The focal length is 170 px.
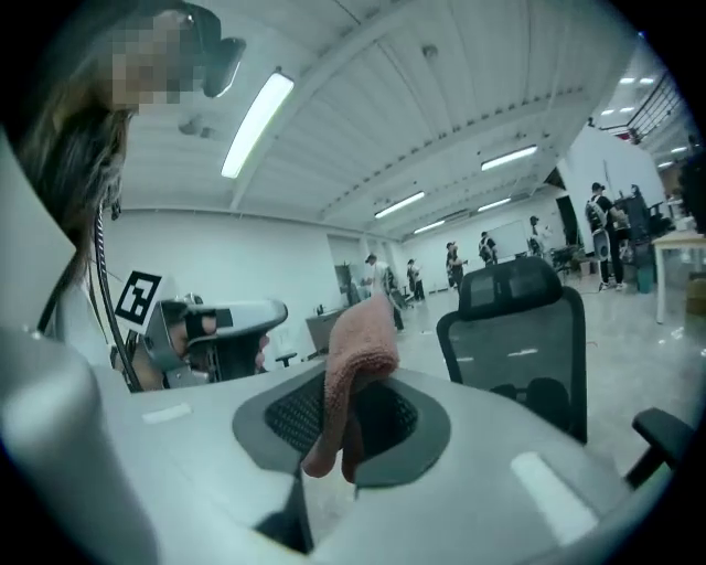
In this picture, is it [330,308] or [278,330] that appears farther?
[330,308]

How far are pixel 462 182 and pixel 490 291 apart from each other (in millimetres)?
4418

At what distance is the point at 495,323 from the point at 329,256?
12.344 feet

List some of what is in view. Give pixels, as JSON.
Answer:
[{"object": "cloth", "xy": [360, 353]}]

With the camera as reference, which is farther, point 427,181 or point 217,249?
point 427,181

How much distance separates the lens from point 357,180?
9.207 ft

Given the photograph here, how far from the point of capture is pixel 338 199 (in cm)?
331.7

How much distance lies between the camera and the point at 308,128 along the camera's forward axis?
1515mm

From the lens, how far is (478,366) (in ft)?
1.415

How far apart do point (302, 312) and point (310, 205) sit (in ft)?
7.254

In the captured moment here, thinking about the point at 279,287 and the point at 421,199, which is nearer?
the point at 279,287

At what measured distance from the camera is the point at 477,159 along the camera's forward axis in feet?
8.114

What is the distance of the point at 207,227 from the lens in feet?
7.040

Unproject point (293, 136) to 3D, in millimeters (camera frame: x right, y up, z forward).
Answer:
(-656, 1707, 1570)

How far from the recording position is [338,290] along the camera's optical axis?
3.967 m

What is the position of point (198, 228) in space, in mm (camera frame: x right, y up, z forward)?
(-2368, 797, 2027)

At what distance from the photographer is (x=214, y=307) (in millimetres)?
133

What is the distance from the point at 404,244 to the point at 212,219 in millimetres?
5720
